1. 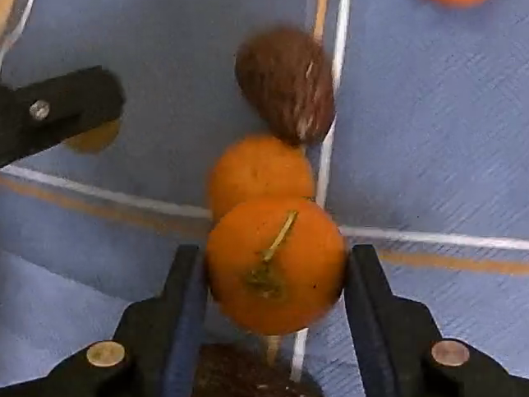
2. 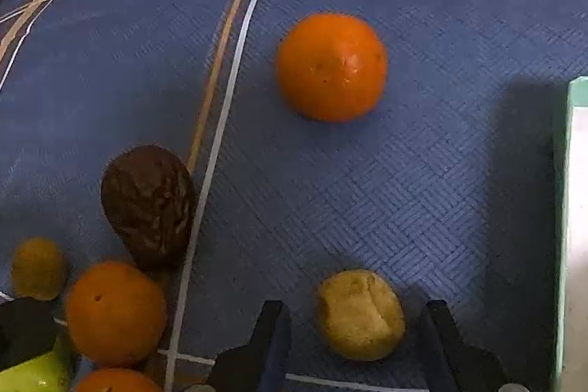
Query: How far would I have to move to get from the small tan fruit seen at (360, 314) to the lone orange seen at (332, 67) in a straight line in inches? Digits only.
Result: 3.0
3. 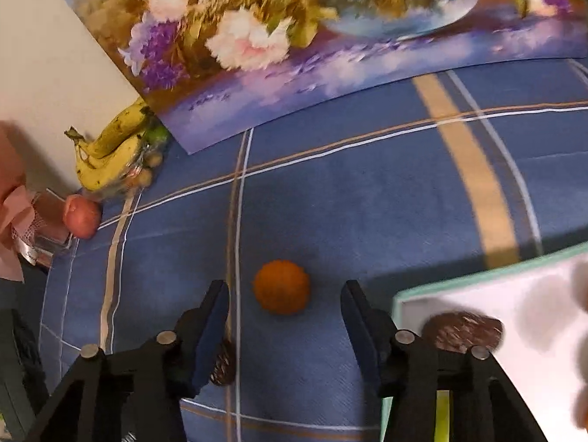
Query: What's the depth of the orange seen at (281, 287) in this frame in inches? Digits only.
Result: 6.7
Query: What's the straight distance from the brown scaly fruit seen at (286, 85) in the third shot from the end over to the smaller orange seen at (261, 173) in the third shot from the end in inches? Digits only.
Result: 1.3
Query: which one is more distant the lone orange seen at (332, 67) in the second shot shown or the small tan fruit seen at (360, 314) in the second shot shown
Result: lone orange
